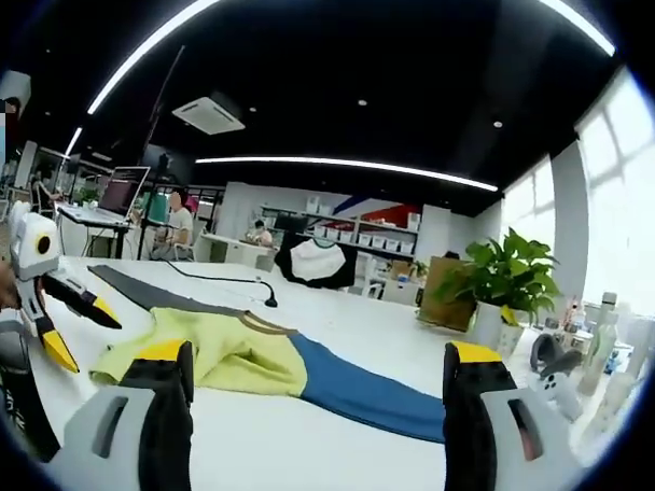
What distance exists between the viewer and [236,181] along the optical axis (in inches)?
254.42

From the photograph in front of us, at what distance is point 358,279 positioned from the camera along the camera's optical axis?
248.6 centimetres

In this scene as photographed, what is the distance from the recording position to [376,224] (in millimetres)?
5215

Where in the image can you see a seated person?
(177, 226)

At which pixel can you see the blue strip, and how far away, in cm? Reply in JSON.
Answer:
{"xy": [371, 398], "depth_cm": 24.7}

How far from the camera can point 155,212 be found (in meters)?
1.597

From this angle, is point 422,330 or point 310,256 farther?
point 310,256

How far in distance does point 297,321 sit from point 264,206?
5969 mm

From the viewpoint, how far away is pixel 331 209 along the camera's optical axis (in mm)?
5673

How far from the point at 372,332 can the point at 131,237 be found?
7.664ft

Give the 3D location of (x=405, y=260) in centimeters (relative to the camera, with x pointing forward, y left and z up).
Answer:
(485.1, -173.8, -32.5)

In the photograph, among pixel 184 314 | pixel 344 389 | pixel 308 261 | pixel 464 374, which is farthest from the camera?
pixel 308 261

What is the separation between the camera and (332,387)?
0.264 m

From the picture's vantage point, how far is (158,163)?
1601 mm

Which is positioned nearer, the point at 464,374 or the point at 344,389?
the point at 464,374

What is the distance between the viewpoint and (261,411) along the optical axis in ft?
0.615

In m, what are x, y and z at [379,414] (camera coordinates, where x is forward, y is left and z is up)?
(0.214, -0.065, -0.204)

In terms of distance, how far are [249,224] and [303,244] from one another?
203.58 inches

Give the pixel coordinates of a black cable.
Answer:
(220, 277)

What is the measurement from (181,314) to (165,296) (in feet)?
0.459

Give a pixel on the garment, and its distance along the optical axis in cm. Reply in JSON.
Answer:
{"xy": [220, 355], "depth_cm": 24.6}

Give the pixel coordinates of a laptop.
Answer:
(112,201)
